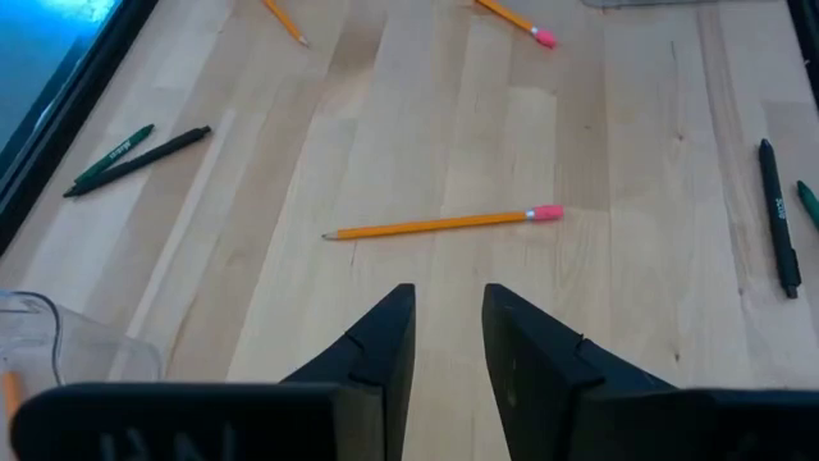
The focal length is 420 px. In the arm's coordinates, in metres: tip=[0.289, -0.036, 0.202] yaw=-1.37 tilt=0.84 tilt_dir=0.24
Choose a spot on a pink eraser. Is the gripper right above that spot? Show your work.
Pink eraser: at (550, 211)
Going straight down, the gripper lands at: (439, 400)
Error right in the image: about 0.097 m
Error up in the image: about 0.146 m
Image right, in the arm's axes = (cos(yaw), sin(yaw)) = (cos(-1.37), sin(-1.37)) = (0.199, -0.980)
Image up, in the arm's axes = (-sin(yaw), cos(yaw)) = (0.980, 0.199)
Move = error right * image right + error up * image up = 0.097 * (0.199, -0.980) + 0.146 * (0.980, 0.199) = (0.162, -0.066) m
Target = tip + move = (0.289, -0.036) + (0.162, -0.066) = (0.451, -0.102) m
Length of the move = sqrt(0.162^2 + (-0.066)^2) = 0.175 m
Lined up (within 0.02 m)? 0.175 >= 0.02, so no
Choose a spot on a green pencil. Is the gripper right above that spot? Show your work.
Green pencil: at (141, 135)
Going straight down, the gripper lands at: (439, 400)
Error right in the image: about -0.294 m
Error up in the image: about 0.248 m
Image right, in the arm's axes = (cos(yaw), sin(yaw)) = (cos(-1.37), sin(-1.37)) = (0.199, -0.980)
Image up, in the arm's axes = (-sin(yaw), cos(yaw)) = (0.980, 0.199)
Move = error right * image right + error up * image up = -0.294 * (0.199, -0.980) + 0.248 * (0.980, 0.199) = (0.185, 0.337) m
Target = tip + move = (0.289, -0.036) + (0.185, 0.337) = (0.474, 0.301) m
Length of the move = sqrt(0.185^2 + 0.337^2) = 0.384 m
Lined up (within 0.02 m)? 0.384 >= 0.02, so no
